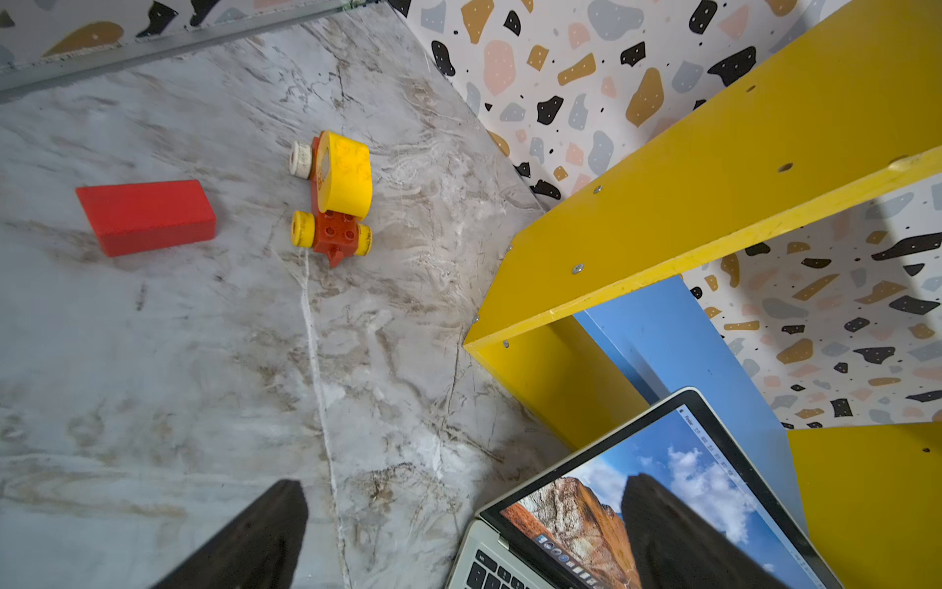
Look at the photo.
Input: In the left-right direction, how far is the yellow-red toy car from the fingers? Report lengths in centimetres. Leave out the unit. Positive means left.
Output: +9.7
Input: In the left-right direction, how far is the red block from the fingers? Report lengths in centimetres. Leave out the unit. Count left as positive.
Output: +19.3
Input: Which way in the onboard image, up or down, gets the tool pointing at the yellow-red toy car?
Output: up
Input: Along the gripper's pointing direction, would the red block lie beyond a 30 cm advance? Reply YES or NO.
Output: NO
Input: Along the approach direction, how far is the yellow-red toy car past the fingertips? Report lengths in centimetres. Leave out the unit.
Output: 19.4
